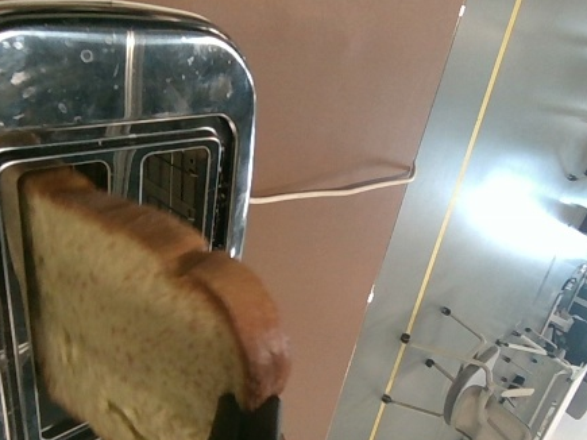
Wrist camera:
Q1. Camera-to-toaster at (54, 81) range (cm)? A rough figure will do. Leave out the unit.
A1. 19

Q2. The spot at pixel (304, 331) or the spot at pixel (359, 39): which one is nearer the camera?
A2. spot at pixel (359, 39)

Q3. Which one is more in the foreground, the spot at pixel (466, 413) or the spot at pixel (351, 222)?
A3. spot at pixel (351, 222)

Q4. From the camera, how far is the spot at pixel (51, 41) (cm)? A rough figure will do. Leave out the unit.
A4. 18

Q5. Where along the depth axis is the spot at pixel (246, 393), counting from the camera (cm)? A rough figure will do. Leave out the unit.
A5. 15

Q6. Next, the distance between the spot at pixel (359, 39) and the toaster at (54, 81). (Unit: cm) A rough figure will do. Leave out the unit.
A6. 46

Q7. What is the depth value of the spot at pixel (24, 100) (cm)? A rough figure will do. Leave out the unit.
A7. 18

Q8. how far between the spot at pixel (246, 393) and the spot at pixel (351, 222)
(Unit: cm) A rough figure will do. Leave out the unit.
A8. 59

